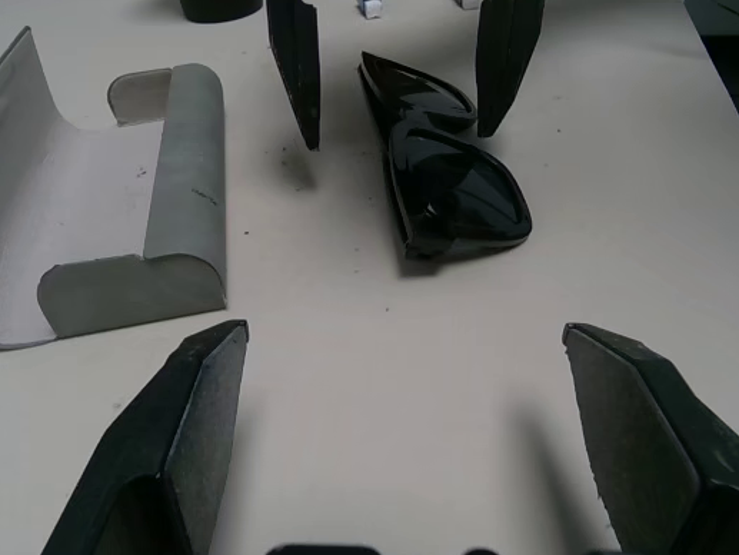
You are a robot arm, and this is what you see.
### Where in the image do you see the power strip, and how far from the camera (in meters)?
No power strip in view, so I can't say.

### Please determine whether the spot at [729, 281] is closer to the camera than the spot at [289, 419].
no

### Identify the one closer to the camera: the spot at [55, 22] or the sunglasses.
Looks like the sunglasses.

